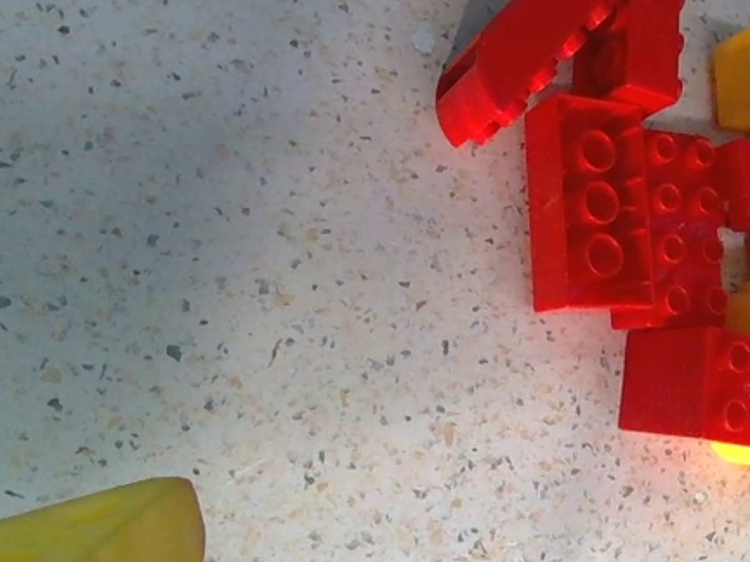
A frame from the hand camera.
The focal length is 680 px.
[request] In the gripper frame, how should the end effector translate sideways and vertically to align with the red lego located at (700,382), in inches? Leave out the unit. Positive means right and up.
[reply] [+2.4, -1.6]
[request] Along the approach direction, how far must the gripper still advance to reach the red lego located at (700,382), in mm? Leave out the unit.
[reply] 88
